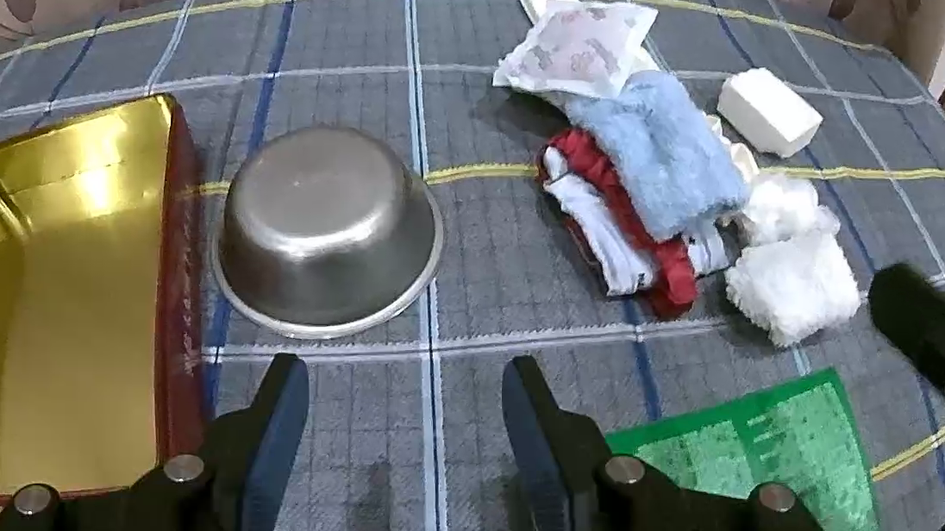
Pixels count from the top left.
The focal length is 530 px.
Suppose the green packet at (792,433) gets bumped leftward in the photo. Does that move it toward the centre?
yes
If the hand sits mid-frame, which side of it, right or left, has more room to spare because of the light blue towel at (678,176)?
left
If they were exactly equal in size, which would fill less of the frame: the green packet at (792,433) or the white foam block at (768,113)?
the white foam block
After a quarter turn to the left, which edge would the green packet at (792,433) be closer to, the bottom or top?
top
